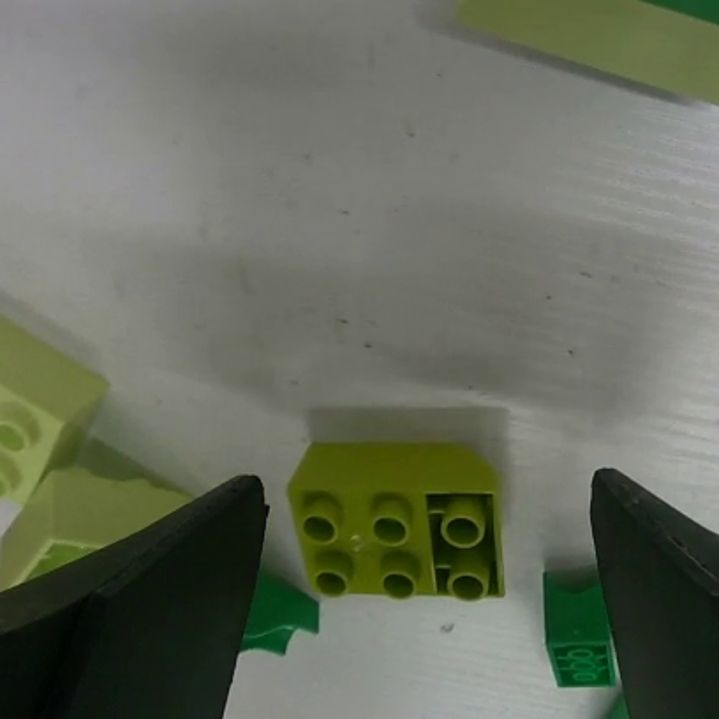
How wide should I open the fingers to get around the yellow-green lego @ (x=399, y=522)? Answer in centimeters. about 4.5cm
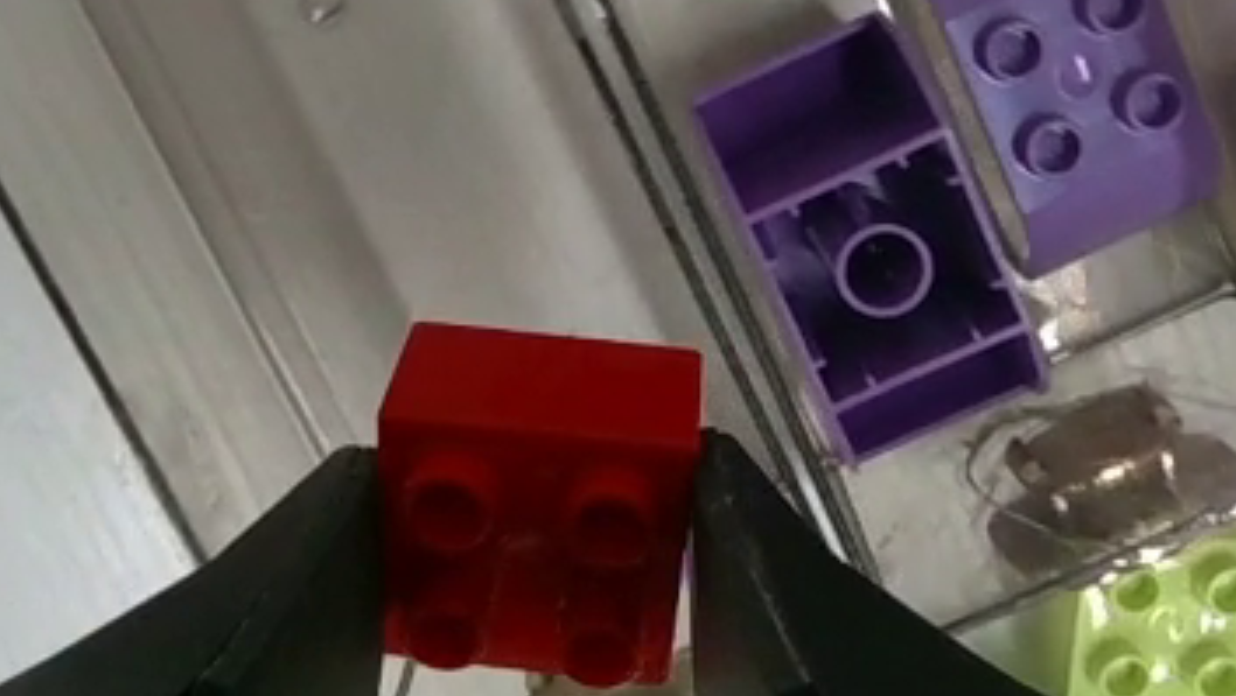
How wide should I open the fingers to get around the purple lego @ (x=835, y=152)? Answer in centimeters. about 3.0cm
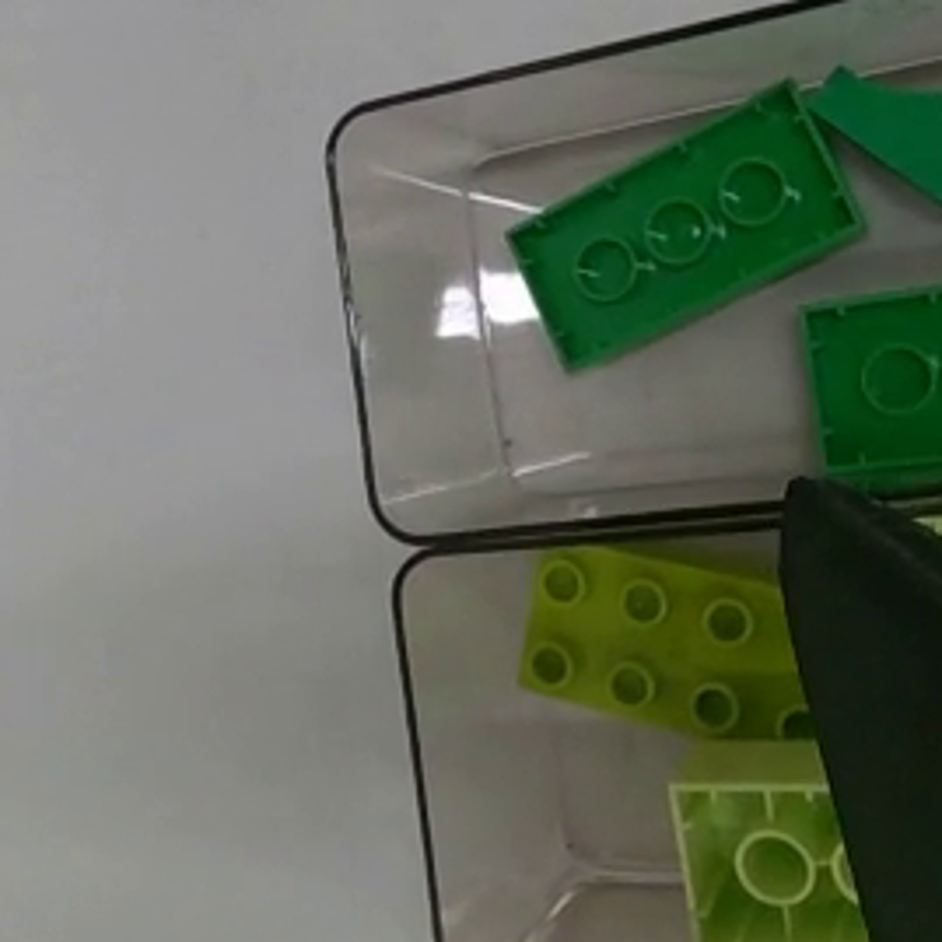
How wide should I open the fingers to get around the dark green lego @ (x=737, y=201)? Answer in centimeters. about 3.2cm
